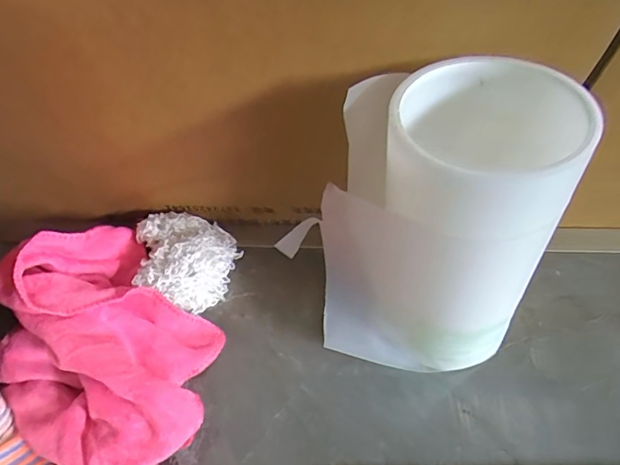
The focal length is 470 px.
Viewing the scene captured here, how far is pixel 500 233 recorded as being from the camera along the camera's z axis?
0.661ft

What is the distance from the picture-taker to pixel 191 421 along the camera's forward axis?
0.276 meters

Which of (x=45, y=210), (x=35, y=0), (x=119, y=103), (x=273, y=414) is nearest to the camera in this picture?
(x=35, y=0)

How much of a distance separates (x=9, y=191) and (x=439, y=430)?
0.366 meters

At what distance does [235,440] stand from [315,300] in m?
0.111

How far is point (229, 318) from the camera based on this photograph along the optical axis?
0.353 metres

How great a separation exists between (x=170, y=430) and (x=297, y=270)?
15.1cm

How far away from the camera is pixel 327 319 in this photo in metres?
0.315

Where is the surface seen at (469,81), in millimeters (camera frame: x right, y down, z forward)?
(81, -77, 239)

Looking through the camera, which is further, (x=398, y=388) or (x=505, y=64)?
(x=398, y=388)

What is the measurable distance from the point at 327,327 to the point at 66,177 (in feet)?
0.730

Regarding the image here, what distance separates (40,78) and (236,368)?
0.217 m

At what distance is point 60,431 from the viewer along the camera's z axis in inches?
10.35

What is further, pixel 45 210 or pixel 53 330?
pixel 45 210

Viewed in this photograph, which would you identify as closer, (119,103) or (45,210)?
(119,103)

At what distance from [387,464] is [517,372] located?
11.2 centimetres

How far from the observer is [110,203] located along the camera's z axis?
380 millimetres

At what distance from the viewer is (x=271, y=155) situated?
31.1 cm

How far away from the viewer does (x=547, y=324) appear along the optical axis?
1.133ft

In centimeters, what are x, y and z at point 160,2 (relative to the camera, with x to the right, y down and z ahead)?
(-6.9, -10.6, 21.6)

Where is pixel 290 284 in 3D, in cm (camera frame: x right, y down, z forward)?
(-1.5, 4.1, 36.5)

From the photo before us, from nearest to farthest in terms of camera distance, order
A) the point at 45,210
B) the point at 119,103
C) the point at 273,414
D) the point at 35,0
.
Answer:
the point at 35,0, the point at 119,103, the point at 273,414, the point at 45,210

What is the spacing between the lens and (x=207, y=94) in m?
0.267
